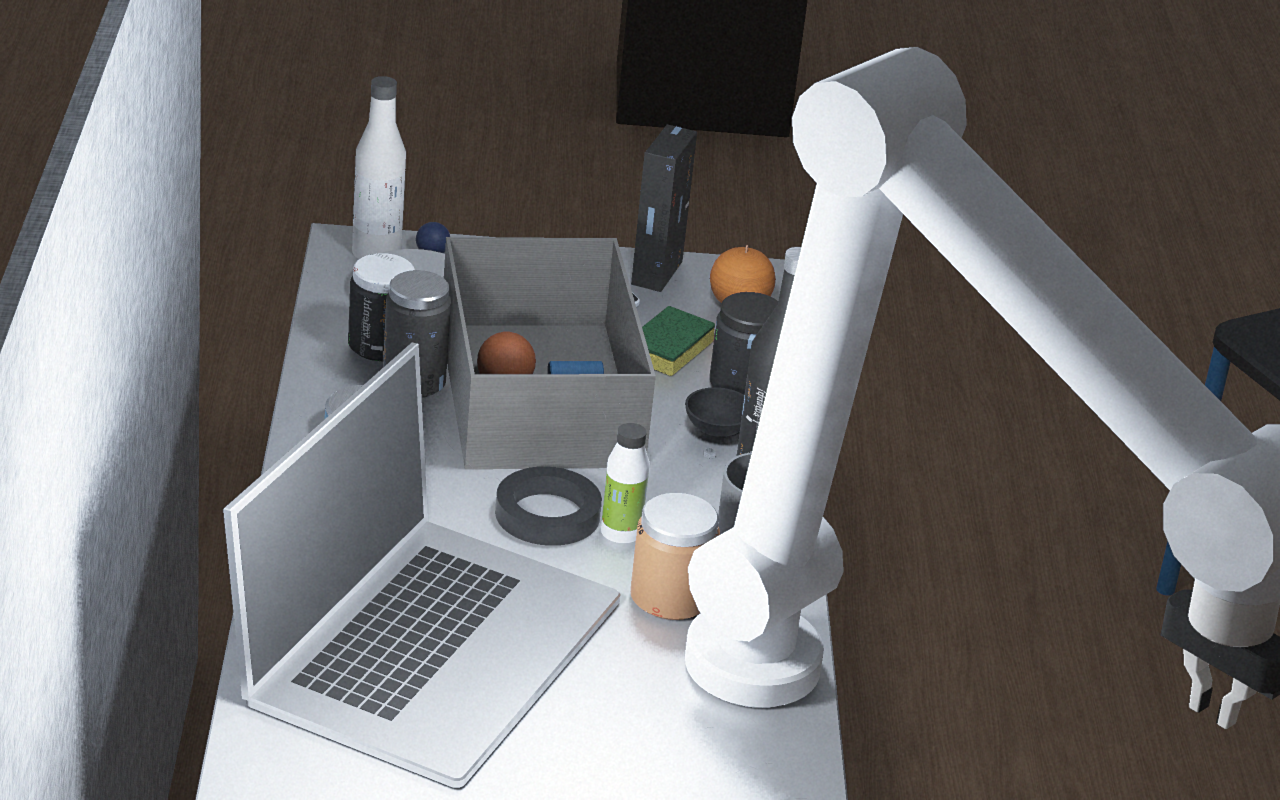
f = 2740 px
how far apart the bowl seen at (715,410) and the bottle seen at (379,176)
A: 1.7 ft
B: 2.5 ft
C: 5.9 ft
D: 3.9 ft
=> A
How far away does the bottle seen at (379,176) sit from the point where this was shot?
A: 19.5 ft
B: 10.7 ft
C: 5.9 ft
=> B
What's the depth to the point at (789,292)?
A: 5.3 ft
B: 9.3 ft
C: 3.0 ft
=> B
